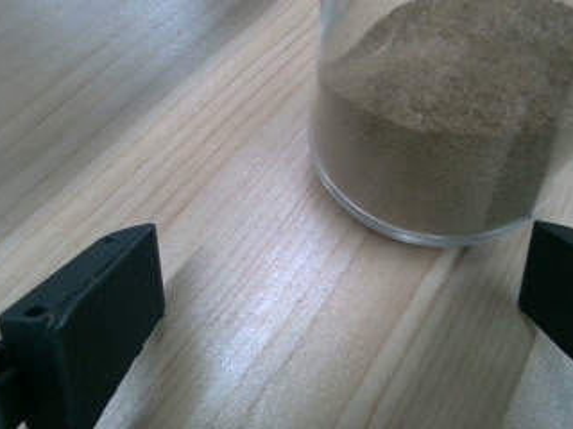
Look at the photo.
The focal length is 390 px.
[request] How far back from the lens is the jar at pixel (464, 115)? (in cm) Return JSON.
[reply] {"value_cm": 9.0}
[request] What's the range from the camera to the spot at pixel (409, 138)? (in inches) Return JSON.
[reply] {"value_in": 3.9}
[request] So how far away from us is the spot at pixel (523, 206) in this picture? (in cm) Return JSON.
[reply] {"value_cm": 11.0}
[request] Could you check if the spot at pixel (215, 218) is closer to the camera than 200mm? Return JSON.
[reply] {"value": true}
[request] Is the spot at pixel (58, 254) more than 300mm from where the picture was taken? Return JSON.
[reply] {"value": false}
